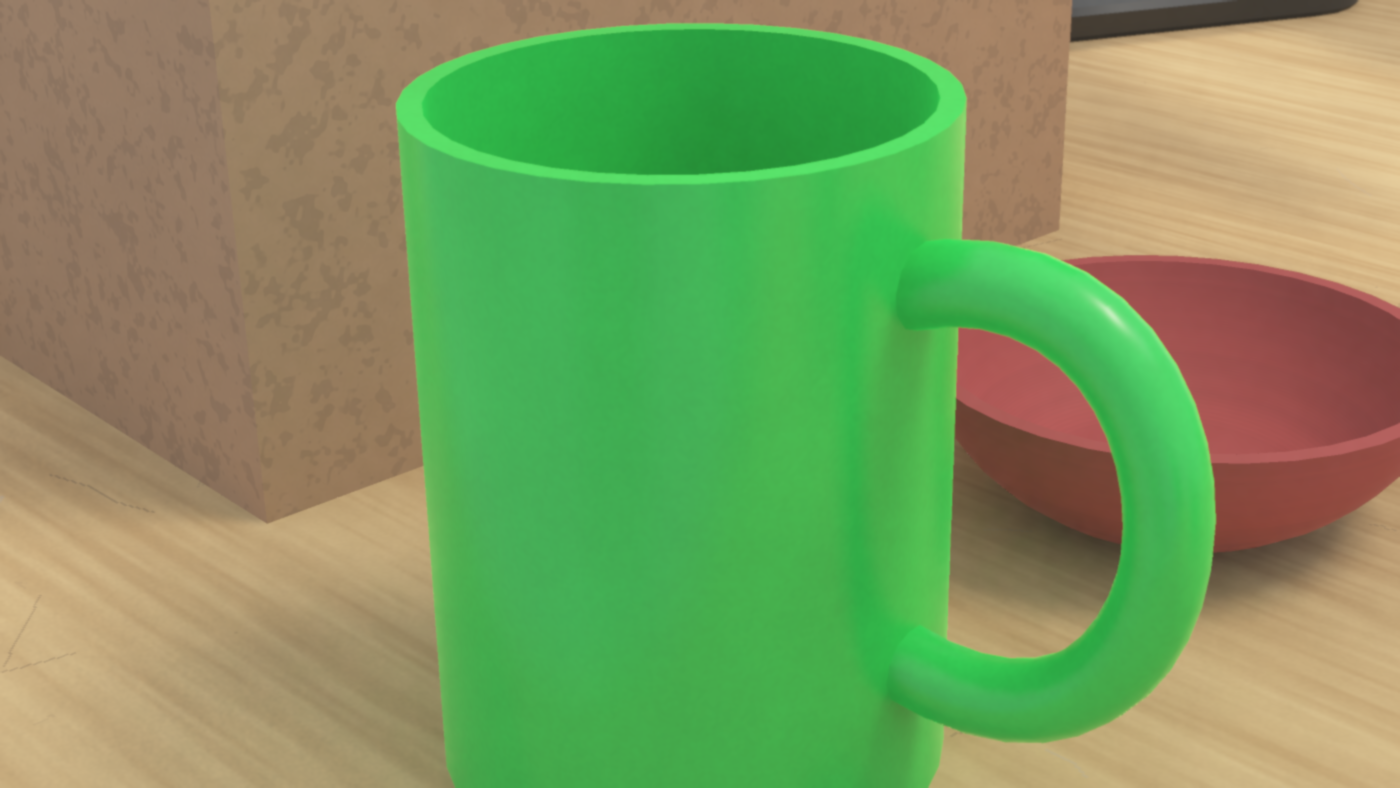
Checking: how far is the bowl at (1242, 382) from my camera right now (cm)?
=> 36.6 centimeters
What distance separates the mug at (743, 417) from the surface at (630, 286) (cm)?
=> 2.0 centimeters
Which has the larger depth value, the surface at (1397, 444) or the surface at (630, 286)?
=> the surface at (1397, 444)
